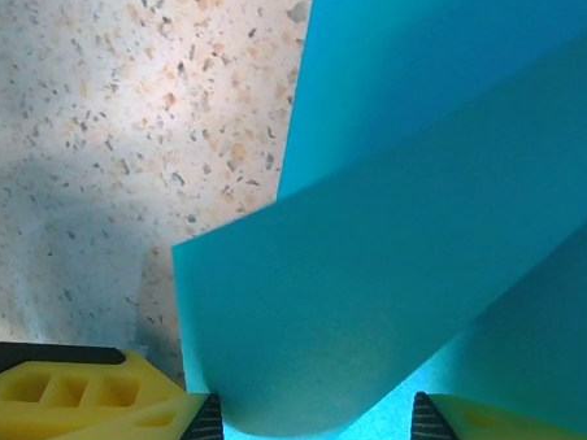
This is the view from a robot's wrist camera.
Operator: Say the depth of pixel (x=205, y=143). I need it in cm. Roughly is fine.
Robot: 12
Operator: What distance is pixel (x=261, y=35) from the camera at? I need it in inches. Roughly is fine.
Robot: 4
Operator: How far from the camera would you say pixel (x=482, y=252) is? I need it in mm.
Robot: 71
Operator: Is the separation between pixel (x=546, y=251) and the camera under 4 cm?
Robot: No
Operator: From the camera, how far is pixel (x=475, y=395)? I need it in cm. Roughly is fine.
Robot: 9
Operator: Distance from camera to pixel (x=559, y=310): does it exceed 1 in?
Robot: Yes
